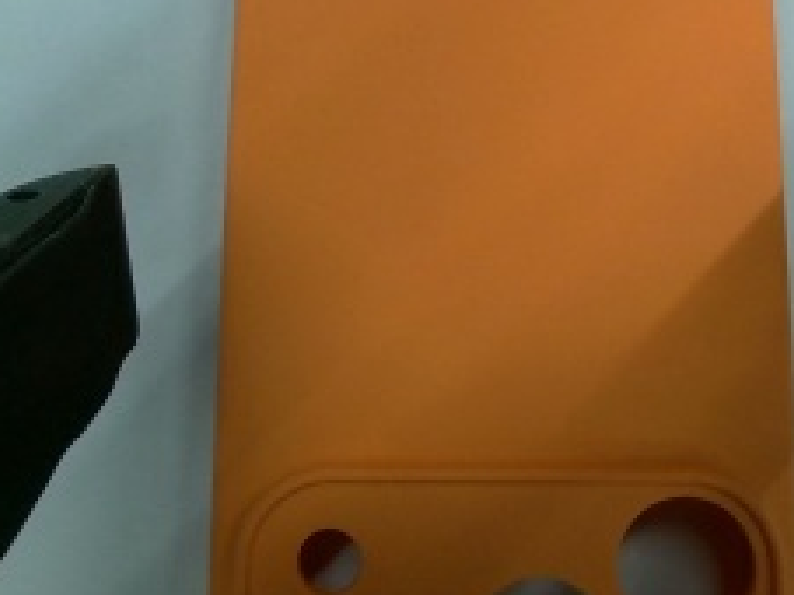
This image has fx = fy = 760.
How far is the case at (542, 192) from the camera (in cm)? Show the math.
Actual span ≈ 7.5 cm
Edge pixels: (229, 192), (781, 192)
Apparent span = 781 − 229 = 552 px
Depth = focal length × actual span ÷ apparent span = 760 × 7.5 ÷ 552 = 10.3 cm
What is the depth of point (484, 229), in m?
0.101
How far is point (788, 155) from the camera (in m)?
0.116
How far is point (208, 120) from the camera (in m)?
0.115
